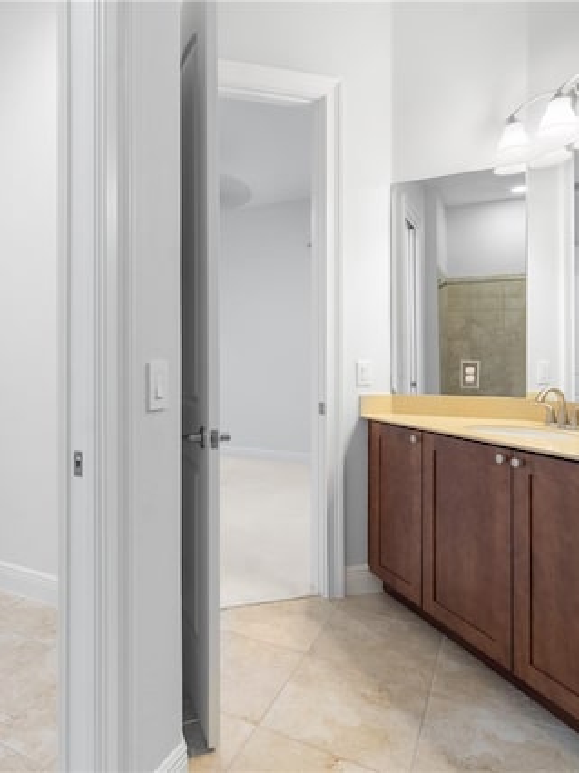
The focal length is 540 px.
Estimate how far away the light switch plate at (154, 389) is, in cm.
130.5
